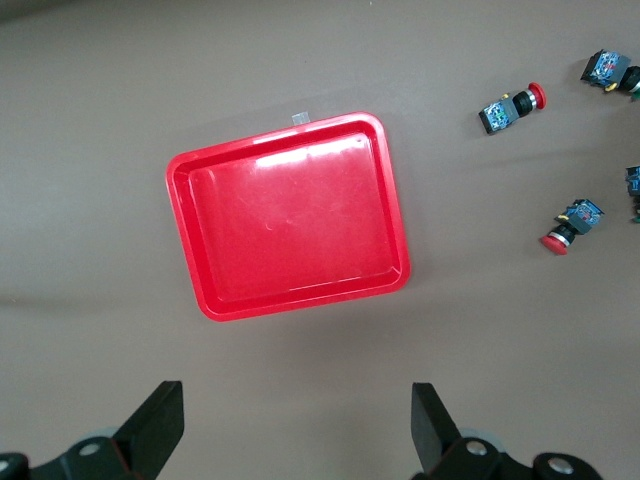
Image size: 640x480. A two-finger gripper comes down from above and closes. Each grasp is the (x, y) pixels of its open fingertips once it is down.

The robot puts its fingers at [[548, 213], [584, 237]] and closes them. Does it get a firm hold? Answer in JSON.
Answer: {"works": true}

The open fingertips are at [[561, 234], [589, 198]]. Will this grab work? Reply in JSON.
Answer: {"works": false, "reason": "finger_hits_object"}

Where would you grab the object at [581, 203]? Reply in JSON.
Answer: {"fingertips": [[551, 211], [582, 238]]}

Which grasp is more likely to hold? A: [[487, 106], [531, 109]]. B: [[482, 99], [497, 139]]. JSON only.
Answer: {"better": "B", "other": "too_narrow"}

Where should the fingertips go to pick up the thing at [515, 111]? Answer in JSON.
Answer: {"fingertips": [[500, 88], [517, 127]]}

